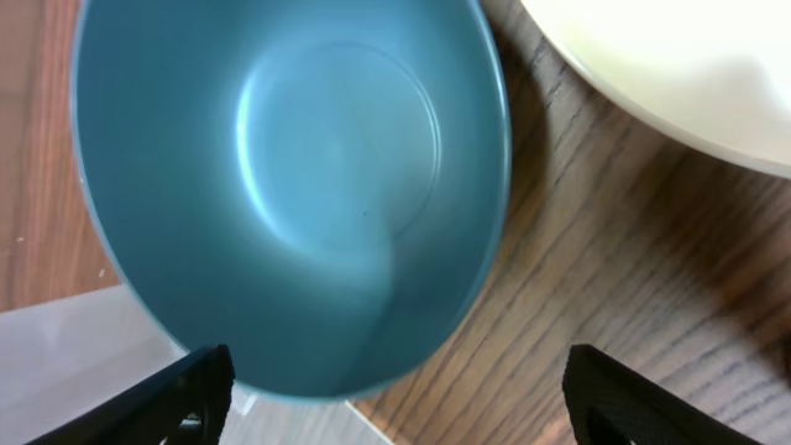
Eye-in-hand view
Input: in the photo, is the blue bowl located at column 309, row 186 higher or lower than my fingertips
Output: higher
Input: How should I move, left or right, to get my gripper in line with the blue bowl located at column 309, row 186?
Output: left
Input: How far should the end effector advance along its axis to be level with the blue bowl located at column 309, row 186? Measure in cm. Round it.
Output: 11 cm
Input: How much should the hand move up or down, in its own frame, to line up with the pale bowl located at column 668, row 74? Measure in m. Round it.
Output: 0.06 m up
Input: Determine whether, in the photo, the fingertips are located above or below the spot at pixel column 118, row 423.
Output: above
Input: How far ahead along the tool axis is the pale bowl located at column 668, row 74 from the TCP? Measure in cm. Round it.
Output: 6 cm
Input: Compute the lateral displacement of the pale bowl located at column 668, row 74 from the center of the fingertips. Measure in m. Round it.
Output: 0.09 m to the right
